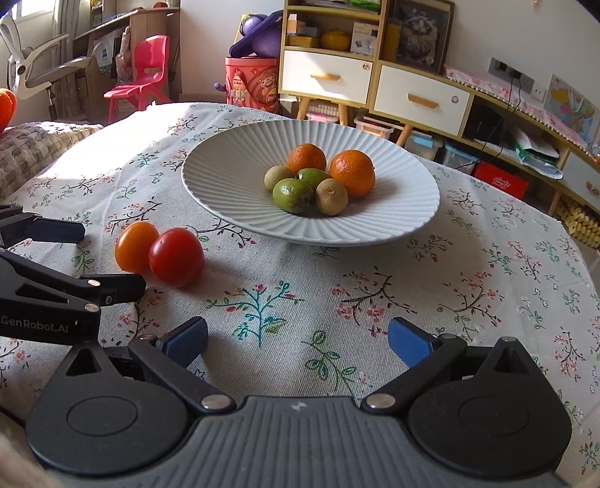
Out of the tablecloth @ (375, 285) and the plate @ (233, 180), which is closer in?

It's the tablecloth.

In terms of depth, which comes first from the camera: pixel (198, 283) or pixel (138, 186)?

Closer: pixel (198, 283)

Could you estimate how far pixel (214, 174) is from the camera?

The camera is 21.6 cm from pixel (214, 174).

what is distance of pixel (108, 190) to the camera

I'd say 24.1 cm.

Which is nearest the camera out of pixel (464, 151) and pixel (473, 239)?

Closer: pixel (473, 239)

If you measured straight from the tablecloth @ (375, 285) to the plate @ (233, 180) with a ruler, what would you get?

Straight line: 14.2 cm.

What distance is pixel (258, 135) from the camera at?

It's roughly 27.5 cm from the lens.

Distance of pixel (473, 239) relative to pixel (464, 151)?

They're about 103.2 cm apart.

